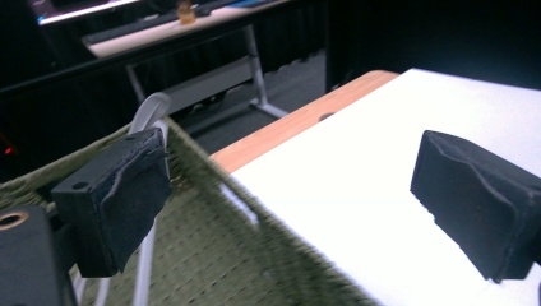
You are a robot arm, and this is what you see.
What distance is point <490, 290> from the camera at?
The camera is 240mm from point <490, 290>.
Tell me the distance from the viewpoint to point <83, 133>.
Maybe 1427mm.
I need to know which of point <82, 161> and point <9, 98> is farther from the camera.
Point <9, 98> lies farther out.
